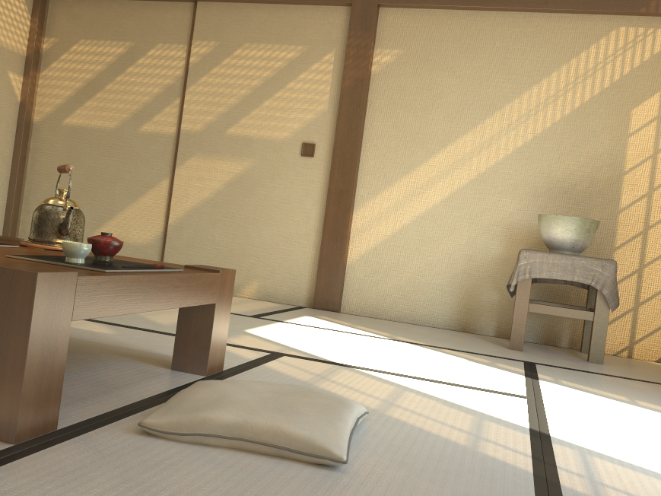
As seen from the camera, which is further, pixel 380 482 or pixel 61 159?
pixel 61 159

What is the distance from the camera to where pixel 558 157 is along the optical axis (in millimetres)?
4505

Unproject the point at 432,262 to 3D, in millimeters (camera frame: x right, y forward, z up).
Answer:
(712, 4707, -98)

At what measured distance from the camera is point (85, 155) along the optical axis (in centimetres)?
551

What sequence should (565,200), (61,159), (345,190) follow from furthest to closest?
(61,159) → (345,190) → (565,200)

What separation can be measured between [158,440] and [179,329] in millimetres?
756

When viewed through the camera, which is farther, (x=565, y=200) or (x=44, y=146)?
(x=44, y=146)

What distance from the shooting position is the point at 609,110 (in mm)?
4425

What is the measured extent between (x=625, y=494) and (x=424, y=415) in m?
0.64

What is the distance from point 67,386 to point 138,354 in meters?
0.55

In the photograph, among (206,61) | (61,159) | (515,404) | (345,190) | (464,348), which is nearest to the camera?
(515,404)

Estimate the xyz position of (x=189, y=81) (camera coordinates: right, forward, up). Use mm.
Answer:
(-1103, 5250, 1302)

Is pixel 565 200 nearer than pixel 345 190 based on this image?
Yes

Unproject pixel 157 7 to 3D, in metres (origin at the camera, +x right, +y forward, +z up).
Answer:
(-1.39, 5.37, 1.92)

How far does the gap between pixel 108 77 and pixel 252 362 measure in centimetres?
376

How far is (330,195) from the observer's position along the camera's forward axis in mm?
4840

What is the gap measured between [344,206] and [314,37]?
1296 millimetres

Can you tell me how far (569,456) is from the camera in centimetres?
180

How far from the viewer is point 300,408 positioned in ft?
5.31

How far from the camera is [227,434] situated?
4.96ft

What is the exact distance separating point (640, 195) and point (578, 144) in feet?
1.68

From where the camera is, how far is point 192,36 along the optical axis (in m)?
5.25

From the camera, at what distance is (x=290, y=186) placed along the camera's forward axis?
500cm
